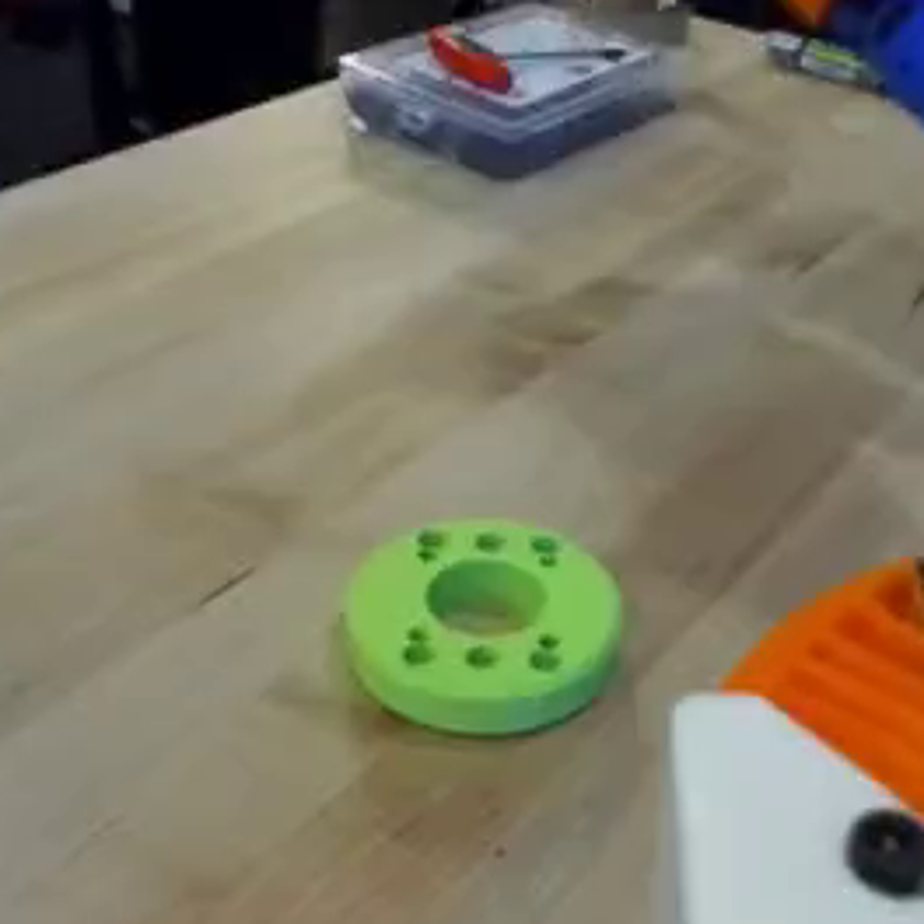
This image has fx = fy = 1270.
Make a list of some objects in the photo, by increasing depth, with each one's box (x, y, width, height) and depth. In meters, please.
1. green plastic ring: [343, 518, 280, 217]; 0.423 m
2. clear plastic box: [340, 4, 332, 174]; 0.730 m
3. red handled tool: [427, 28, 203, 66]; 0.745 m

